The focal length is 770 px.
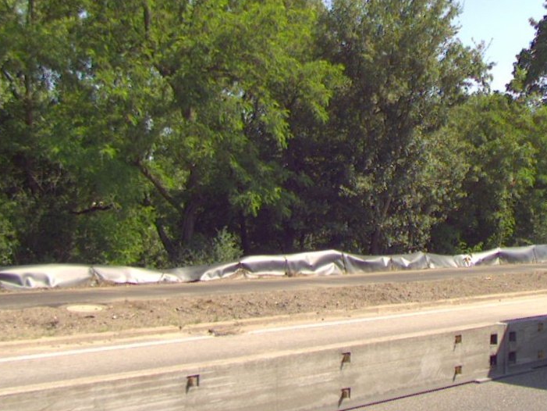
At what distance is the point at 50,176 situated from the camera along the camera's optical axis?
65.0 feet

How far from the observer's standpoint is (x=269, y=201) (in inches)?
793

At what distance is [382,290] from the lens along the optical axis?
14.6 meters

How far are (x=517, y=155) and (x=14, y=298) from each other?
1790 cm

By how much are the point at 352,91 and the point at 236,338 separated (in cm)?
1192

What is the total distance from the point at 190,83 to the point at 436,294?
7.06 meters

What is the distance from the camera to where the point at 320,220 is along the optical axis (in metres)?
22.8

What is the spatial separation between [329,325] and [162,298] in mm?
2675

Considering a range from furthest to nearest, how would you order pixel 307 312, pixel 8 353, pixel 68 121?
pixel 68 121, pixel 307 312, pixel 8 353

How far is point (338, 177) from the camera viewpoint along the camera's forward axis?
23.1 meters

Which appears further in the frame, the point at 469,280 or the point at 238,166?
the point at 238,166

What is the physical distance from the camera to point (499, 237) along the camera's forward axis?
27.1 m

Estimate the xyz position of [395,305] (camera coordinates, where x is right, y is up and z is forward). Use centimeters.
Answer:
(211, -166, 1337)

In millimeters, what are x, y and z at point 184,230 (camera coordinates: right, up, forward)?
(-2368, -642, 20741)

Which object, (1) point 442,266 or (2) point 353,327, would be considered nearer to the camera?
(2) point 353,327

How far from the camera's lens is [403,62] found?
69.2 feet

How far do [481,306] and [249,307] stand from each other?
4.46 meters

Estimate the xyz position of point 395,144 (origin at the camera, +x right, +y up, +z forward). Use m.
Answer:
(3.59, 1.71, 22.84)

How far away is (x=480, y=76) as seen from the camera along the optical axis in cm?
2415

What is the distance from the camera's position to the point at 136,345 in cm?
926

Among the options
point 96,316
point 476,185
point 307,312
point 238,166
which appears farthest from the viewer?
point 476,185

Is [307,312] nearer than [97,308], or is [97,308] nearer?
[97,308]

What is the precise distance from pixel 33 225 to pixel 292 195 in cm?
650
